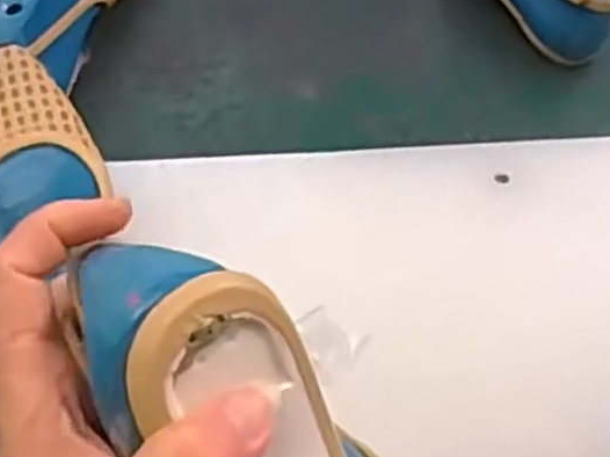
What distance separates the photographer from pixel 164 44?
2.118 ft

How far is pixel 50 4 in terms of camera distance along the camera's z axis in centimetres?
56.9

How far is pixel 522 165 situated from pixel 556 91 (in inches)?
5.36

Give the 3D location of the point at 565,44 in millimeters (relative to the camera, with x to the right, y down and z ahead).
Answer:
(184, -130, 634)

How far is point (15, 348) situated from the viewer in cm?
25.5

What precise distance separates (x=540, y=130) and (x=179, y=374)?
0.450 metres

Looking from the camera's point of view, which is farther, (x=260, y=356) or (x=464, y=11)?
(x=464, y=11)

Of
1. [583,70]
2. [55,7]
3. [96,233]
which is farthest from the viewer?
[583,70]

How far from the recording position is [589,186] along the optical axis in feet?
1.719

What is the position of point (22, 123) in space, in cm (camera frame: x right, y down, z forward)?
(-14.8, -5.5, 46.9)

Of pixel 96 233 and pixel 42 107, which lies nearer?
pixel 96 233

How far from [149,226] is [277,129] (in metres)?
0.140

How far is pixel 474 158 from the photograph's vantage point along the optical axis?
1.765 ft

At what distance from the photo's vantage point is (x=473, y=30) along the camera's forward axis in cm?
67.0

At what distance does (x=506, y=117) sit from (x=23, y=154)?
336 mm

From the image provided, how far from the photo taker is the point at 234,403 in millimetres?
241

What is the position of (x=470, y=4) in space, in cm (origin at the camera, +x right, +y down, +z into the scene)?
(12.6, -17.1, 68.0)

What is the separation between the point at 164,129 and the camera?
59.8 cm

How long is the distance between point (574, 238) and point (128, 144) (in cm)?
28.4

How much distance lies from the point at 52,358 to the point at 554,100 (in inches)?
18.62

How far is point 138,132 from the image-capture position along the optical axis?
0.591 metres

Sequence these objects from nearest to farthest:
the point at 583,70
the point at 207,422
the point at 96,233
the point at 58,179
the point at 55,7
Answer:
the point at 207,422 → the point at 96,233 → the point at 58,179 → the point at 55,7 → the point at 583,70

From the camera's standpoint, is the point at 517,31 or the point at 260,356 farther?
the point at 517,31
